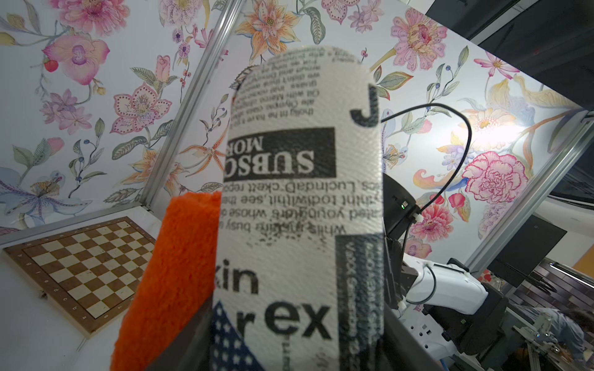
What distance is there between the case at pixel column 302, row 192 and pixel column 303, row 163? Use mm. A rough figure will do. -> 9 millimeters
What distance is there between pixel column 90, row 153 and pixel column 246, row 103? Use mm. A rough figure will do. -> 688 millimeters
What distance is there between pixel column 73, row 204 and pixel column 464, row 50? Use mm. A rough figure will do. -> 1156 millimeters
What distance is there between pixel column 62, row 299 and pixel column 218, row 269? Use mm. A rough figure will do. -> 536 millimeters
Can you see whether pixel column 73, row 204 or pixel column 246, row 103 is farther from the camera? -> Pixel column 73, row 204
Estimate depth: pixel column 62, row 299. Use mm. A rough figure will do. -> 379 millimeters
